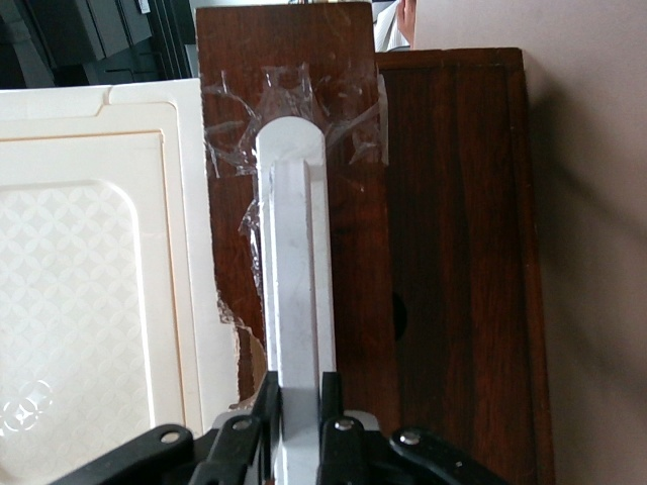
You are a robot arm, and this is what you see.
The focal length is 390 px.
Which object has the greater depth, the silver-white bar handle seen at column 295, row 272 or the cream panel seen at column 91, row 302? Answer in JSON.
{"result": "cream panel"}

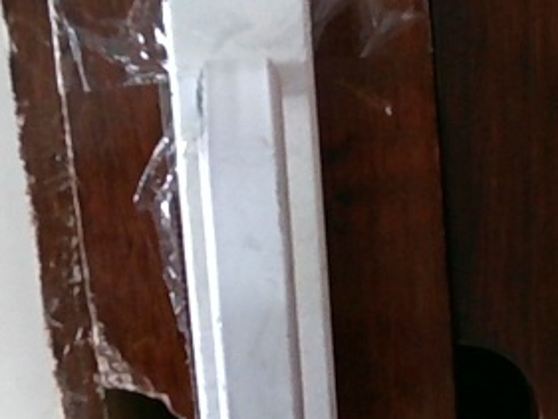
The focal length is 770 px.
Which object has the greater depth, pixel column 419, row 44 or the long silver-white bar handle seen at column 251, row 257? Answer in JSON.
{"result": "pixel column 419, row 44"}

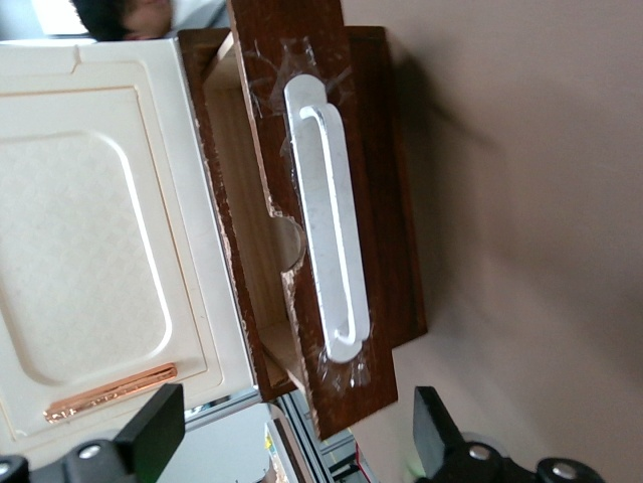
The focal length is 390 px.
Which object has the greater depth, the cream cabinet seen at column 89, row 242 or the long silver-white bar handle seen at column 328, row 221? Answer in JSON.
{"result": "cream cabinet"}

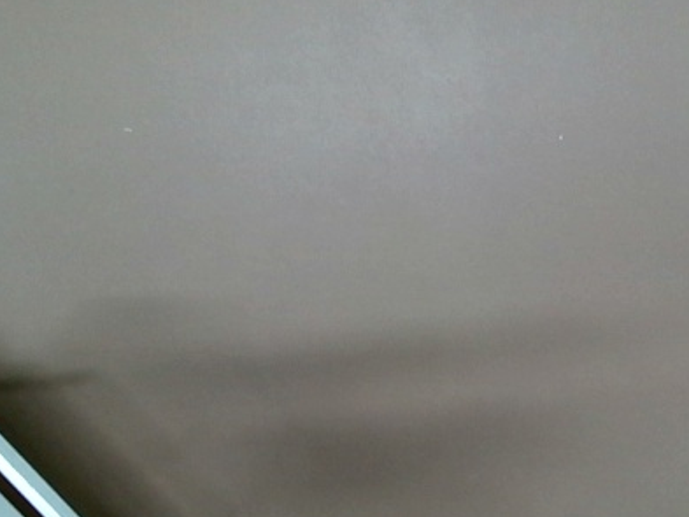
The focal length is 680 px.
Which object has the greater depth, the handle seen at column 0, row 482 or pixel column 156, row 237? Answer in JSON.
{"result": "pixel column 156, row 237"}

